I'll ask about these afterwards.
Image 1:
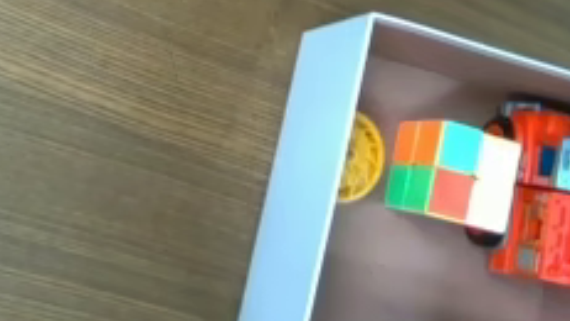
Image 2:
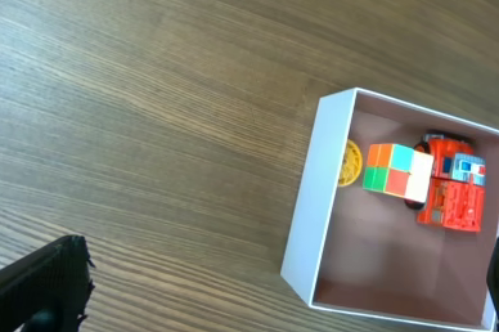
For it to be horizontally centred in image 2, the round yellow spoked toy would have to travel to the left.
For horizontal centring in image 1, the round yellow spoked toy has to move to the left.
